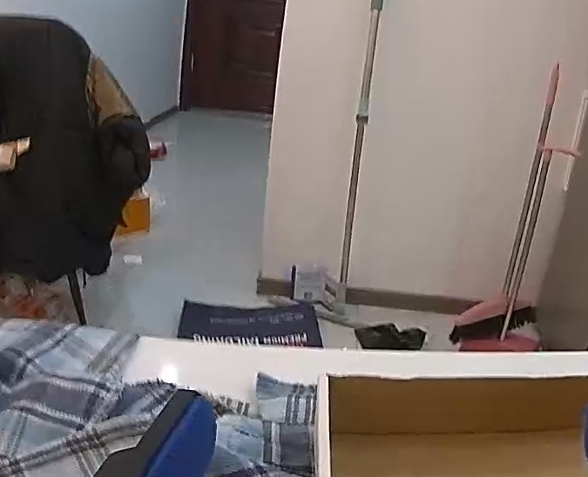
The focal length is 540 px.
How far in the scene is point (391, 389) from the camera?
0.815 feet

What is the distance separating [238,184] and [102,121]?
156.6 cm

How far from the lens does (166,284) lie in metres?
1.828

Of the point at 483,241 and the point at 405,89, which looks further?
the point at 483,241

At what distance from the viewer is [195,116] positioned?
4155 millimetres

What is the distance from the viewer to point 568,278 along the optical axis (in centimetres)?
143.1

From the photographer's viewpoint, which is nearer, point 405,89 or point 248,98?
point 405,89

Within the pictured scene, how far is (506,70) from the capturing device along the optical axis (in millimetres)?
1418

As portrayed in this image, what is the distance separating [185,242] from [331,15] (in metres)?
1.080

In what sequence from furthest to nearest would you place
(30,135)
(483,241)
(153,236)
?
(153,236) > (483,241) > (30,135)

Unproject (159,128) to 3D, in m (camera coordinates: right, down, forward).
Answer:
(-0.979, -0.778, 3.715)

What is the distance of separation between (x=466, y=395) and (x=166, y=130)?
3.683 metres

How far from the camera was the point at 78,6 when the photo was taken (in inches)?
96.02

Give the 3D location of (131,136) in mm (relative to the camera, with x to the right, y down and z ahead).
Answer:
(-404, -247, 1260)

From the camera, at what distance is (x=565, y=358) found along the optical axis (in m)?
0.346

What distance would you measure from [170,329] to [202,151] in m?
1.908

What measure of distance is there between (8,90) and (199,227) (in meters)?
1.218

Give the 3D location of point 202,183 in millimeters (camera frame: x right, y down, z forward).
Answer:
(-484, -287, 2778)

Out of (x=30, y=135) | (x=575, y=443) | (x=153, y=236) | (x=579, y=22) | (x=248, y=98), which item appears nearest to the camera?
(x=575, y=443)

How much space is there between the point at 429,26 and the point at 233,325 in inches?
41.20

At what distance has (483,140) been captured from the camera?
4.943 ft

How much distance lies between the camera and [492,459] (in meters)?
0.245

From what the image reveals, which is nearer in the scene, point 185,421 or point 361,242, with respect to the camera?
point 185,421
